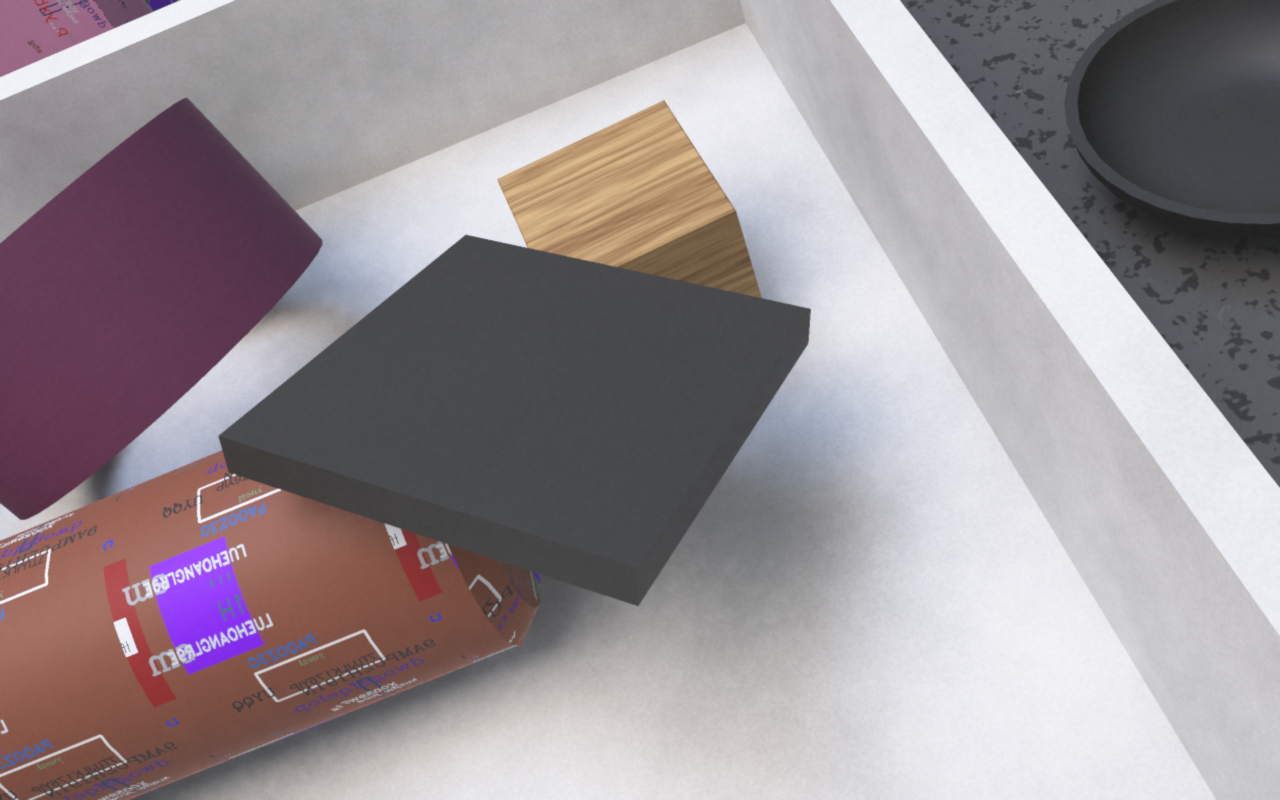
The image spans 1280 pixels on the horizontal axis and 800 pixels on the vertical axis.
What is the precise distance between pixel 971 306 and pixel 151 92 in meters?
0.24

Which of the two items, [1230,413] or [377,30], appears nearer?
[1230,413]

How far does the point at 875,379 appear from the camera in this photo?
28.5 centimetres

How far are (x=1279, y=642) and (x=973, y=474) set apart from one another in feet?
0.35

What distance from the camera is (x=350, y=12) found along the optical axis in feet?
1.12

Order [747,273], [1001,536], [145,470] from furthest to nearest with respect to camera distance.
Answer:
[145,470], [747,273], [1001,536]

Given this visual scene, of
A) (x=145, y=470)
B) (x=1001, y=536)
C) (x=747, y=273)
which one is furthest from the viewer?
(x=145, y=470)

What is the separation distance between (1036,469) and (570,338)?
99 mm

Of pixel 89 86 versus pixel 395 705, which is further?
pixel 89 86

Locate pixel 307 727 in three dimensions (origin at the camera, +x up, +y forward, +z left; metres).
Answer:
(-0.069, 0.251, 0.070)

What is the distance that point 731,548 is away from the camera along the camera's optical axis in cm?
26.9

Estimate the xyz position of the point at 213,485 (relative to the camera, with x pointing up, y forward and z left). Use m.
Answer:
(-0.017, 0.238, 0.085)

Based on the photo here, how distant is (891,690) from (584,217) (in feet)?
0.41

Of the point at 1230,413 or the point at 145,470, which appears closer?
the point at 1230,413

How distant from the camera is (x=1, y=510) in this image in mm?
341

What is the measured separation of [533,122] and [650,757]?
21.3cm

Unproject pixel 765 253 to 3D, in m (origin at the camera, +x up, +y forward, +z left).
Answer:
(0.039, 0.319, -0.034)

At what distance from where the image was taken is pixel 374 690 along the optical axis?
24.2 centimetres

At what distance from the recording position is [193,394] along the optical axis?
348 mm

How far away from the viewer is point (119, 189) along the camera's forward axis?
10.28 inches

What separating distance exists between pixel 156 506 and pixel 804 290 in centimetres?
16.3

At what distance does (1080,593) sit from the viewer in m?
0.24

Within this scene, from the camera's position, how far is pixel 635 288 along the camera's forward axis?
0.25 m
